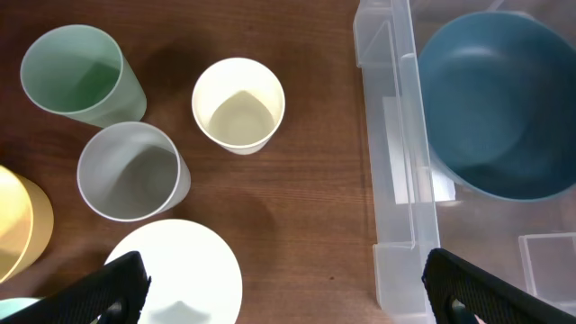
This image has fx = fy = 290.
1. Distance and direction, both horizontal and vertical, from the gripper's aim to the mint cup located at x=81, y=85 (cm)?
left by 20.5, up by 1.5
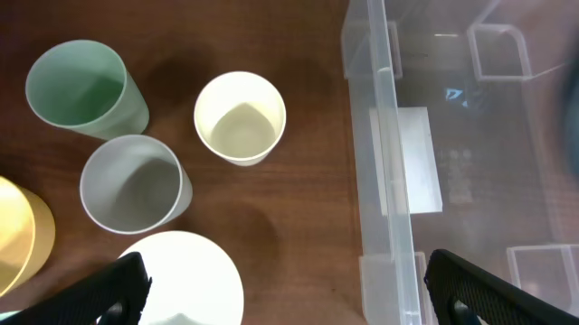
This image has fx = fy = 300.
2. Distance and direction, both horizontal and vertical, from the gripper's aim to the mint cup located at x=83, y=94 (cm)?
left by 20.4, up by 0.7
